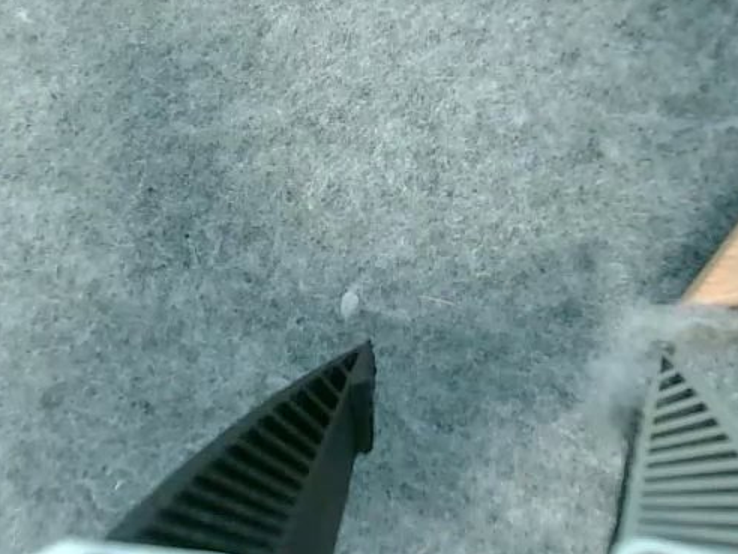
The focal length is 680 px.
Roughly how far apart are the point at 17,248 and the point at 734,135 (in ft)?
0.571

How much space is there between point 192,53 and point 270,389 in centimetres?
9.0

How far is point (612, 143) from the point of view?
14.2 cm

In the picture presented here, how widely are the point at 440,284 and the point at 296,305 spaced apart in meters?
0.034

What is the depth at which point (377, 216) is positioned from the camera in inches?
6.05

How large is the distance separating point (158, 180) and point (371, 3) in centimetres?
6.9

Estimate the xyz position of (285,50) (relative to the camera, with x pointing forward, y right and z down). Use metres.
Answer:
(0.169, -0.021, -0.057)

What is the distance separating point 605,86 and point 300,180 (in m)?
0.072

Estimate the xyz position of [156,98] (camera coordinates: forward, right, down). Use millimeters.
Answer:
(178, -55, -47)

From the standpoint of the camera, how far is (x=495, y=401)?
14.0 cm

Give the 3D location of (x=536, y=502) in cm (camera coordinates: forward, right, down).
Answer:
(13.4, 3.3, 4.4)

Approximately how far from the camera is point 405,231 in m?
0.151

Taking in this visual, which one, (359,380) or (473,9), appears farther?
(473,9)

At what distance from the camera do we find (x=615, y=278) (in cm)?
13.7

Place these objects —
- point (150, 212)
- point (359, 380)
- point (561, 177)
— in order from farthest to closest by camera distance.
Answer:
point (150, 212)
point (561, 177)
point (359, 380)

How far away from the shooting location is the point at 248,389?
157 mm

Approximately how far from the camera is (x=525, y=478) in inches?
5.34

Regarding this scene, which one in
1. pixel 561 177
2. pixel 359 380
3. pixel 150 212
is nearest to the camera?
pixel 359 380

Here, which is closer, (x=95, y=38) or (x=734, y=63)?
(x=734, y=63)

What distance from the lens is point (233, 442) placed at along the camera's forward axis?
102mm

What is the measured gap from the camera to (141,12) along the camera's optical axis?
0.603 ft

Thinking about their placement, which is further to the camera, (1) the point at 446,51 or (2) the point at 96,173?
(2) the point at 96,173

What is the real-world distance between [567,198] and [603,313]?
0.083ft
